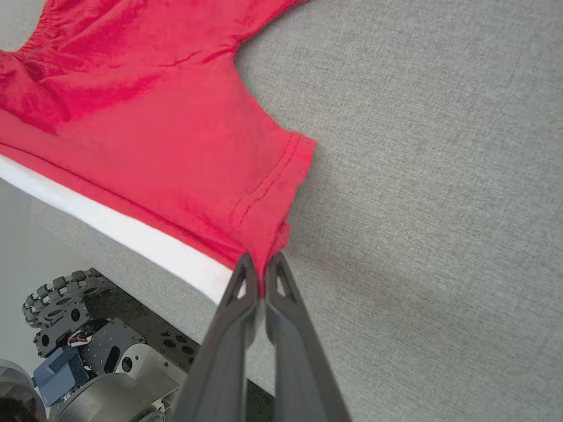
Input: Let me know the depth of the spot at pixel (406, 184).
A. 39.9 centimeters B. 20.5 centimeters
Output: B.
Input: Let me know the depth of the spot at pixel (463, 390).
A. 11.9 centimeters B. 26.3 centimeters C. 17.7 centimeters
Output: C.
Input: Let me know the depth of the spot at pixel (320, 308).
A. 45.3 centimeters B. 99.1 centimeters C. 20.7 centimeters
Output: C.
